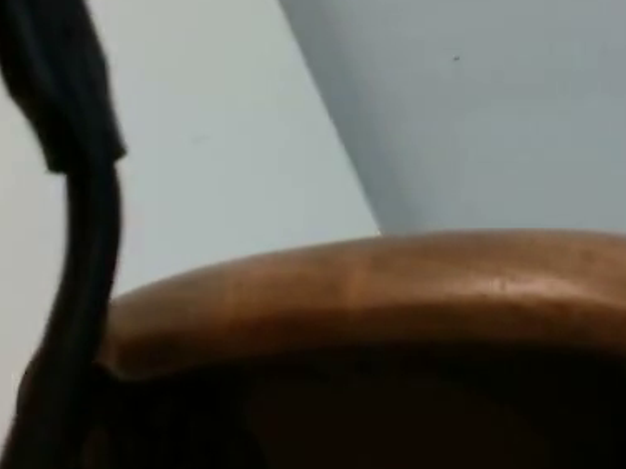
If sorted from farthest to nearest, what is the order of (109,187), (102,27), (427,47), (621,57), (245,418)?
(427,47) > (621,57) > (102,27) > (245,418) > (109,187)

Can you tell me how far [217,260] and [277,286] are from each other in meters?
0.374

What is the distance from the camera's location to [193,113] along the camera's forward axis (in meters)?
0.488

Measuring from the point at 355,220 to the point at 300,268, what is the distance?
0.468 metres

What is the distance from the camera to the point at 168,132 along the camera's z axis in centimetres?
47.3

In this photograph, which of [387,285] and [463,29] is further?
[463,29]

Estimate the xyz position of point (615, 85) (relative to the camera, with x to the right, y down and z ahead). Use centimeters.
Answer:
(16.1, -7.9, 53.5)

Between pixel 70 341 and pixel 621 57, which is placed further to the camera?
pixel 621 57

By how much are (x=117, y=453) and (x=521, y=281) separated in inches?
2.39

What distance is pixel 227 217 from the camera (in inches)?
19.62

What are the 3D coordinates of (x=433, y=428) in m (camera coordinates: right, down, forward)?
(0.016, 0.026, 0.133)

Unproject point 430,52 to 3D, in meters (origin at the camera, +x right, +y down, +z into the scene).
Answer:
(0.067, -0.104, 0.576)

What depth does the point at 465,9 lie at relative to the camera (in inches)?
21.72

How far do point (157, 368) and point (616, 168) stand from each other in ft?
1.571

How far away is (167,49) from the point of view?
479 mm

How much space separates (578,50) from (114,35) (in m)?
0.242

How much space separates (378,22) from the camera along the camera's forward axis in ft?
1.906

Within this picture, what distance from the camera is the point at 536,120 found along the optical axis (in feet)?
1.875

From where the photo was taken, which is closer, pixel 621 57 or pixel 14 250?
pixel 14 250

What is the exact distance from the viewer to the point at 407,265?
0.113m

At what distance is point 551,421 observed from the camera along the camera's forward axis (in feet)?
0.411

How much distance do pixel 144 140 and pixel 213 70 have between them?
0.063 meters

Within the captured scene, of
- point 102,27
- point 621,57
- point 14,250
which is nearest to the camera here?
point 14,250
